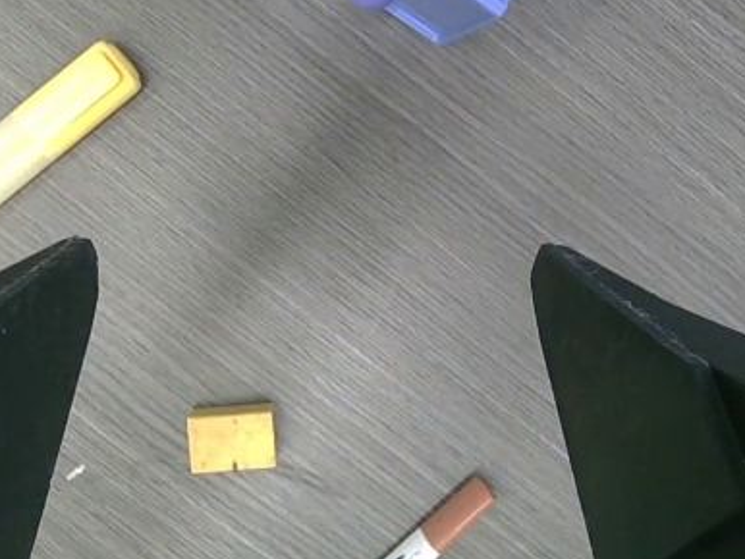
The small tan eraser at pixel x=230, y=438 measures 32 mm across.
From the viewpoint of this photo, the small tan eraser at pixel x=230, y=438 is 281 mm away.
